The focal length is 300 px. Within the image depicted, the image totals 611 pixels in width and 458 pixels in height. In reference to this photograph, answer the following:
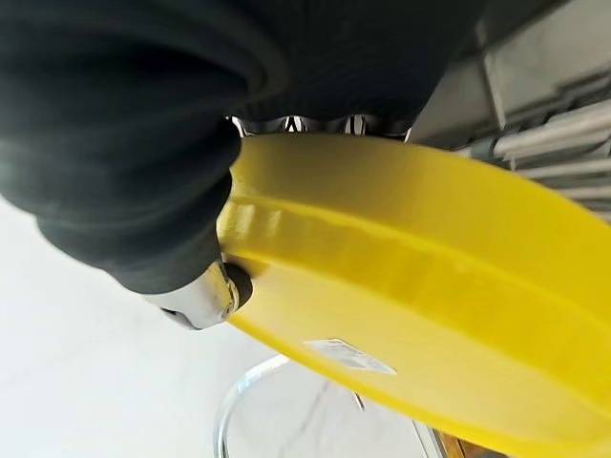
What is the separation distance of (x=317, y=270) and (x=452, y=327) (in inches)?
1.48

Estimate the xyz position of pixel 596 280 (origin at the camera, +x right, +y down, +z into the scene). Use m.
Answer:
(0.074, 0.008, 0.071)

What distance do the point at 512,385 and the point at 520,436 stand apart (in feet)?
0.317

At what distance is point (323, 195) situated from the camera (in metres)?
0.084

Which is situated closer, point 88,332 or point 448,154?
point 448,154

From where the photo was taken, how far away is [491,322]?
74 millimetres

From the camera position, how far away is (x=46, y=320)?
0.459 metres

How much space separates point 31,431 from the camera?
0.475 metres

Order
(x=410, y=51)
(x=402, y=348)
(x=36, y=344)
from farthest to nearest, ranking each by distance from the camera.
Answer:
(x=36, y=344)
(x=402, y=348)
(x=410, y=51)

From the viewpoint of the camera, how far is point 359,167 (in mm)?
82

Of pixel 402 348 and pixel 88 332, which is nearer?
pixel 402 348

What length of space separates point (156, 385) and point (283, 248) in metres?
0.522

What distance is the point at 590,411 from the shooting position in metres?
0.095

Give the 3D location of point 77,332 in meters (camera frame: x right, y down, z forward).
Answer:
(-0.336, 0.137, 0.470)

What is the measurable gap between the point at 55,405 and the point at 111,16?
0.637 metres

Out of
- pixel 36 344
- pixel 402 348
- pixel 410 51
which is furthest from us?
pixel 36 344

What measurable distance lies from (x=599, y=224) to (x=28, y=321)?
2.052 ft

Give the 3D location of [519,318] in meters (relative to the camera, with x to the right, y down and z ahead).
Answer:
(0.056, 0.018, 0.073)

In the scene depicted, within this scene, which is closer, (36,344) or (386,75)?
(386,75)

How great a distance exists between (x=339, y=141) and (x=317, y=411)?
1.908ft

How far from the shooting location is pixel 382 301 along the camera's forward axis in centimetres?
8.3

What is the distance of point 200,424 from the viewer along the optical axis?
0.522 m

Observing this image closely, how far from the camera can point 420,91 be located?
2.85 inches
